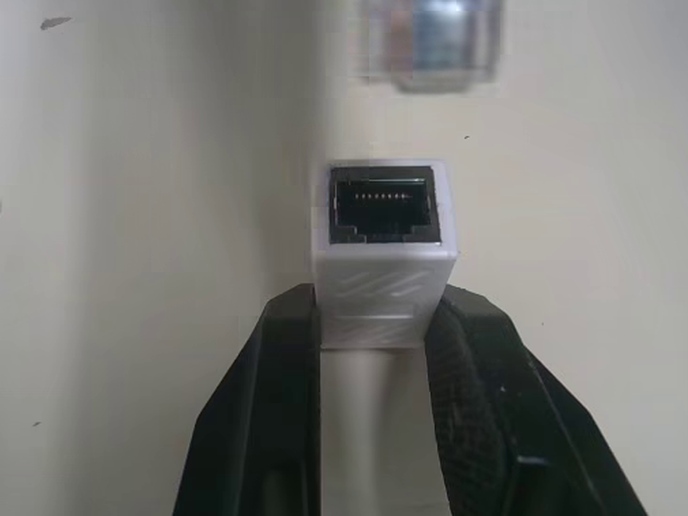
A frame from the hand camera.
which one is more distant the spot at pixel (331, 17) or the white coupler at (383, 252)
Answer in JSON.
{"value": "spot at pixel (331, 17)"}

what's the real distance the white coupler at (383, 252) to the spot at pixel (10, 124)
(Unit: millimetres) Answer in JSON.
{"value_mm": 90}

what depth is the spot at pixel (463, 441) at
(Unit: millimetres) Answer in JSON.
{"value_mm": 74}

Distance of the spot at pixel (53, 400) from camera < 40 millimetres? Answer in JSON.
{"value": false}

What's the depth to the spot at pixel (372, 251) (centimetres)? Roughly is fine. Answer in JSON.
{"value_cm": 8}

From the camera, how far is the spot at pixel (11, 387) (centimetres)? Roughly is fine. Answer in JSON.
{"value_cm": 10}

